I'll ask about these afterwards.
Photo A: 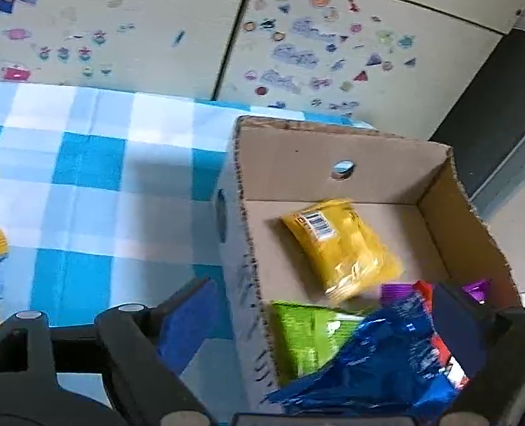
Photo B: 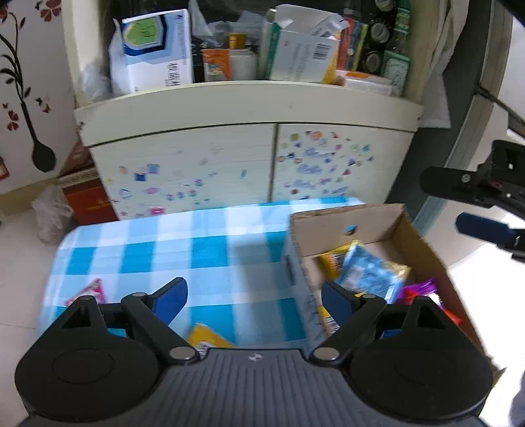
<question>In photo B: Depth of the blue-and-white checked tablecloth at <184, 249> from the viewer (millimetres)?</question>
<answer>Looks like 343 millimeters.</answer>
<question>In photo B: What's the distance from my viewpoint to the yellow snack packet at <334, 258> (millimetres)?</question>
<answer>Maybe 308 millimeters.</answer>
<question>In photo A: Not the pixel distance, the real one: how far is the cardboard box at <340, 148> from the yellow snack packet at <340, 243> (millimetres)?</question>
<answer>71 millimeters</answer>
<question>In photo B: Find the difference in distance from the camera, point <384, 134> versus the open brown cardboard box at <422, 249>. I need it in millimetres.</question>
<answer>62 millimeters, approximately.</answer>
